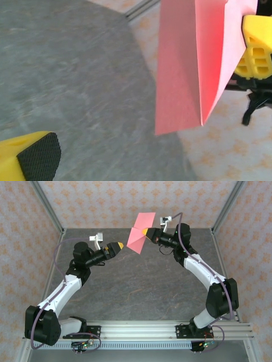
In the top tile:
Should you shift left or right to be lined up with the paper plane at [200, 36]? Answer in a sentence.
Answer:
Relative to the gripper, the paper plane at [200, 36] is on the right.
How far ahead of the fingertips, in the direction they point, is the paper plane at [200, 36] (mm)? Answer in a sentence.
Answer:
Along where the gripper points, the separation between its tips and the paper plane at [200, 36] is 65 millimetres.
